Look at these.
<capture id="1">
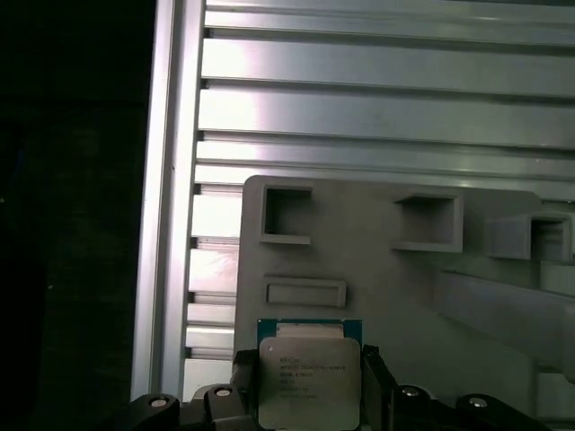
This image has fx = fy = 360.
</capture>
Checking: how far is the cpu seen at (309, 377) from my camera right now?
5.7 inches
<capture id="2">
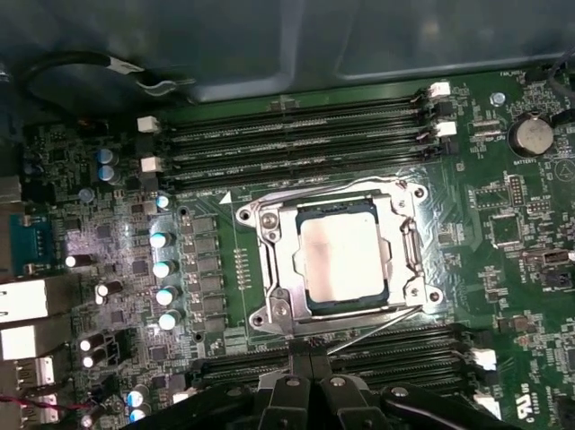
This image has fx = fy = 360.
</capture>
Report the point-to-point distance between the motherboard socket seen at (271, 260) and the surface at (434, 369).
4.0 inches
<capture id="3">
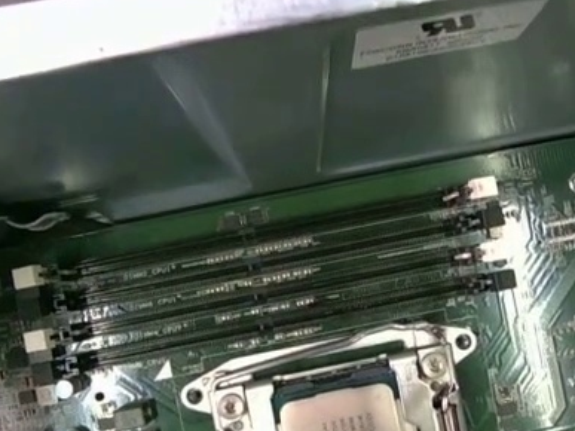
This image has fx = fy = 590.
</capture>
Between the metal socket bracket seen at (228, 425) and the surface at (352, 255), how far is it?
2.8 inches
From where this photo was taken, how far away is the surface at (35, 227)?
7.4 inches
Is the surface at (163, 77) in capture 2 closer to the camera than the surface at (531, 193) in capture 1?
Yes
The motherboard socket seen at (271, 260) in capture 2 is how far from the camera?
7.3 inches
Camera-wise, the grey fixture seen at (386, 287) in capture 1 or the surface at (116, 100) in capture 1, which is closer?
The grey fixture seen at (386, 287) in capture 1
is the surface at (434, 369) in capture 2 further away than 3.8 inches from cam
Yes
